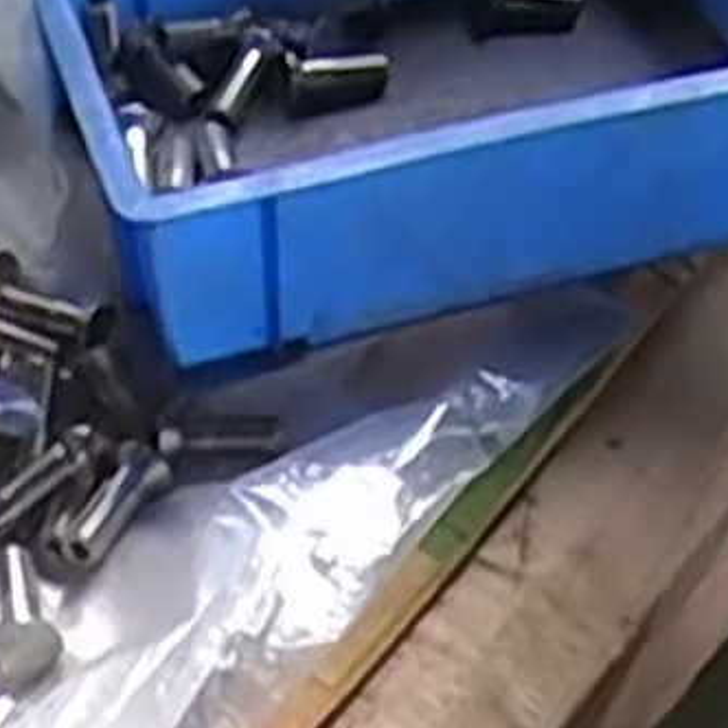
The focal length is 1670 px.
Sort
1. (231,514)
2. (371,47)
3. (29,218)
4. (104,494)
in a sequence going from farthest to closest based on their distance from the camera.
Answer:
(371,47)
(29,218)
(104,494)
(231,514)

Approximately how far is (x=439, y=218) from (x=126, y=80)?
149 mm

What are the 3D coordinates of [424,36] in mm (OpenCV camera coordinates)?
(21, -113, 572)

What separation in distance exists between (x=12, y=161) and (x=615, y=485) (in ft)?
0.726

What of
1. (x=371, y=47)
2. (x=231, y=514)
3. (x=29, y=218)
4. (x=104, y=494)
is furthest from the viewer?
(x=371, y=47)

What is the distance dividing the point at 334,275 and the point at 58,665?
12.8 cm

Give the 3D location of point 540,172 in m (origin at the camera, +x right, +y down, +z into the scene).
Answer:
(0.049, -0.053, 0.461)

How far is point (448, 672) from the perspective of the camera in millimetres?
457

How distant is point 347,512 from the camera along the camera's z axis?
1.405 ft

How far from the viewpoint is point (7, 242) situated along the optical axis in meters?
0.513

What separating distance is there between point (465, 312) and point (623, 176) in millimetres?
61

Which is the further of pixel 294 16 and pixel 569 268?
pixel 294 16

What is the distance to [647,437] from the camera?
1.659 feet

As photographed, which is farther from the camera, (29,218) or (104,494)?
(29,218)

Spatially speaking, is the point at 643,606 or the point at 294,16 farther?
the point at 294,16

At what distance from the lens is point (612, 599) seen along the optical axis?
491 millimetres

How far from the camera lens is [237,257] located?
0.443 m

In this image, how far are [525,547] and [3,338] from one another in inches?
6.47

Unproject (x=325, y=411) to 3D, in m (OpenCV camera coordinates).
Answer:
(-0.011, 0.013, 0.482)

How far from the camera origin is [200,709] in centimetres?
38.4

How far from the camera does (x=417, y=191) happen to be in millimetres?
449

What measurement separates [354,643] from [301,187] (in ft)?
0.401

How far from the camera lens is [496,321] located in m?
0.491
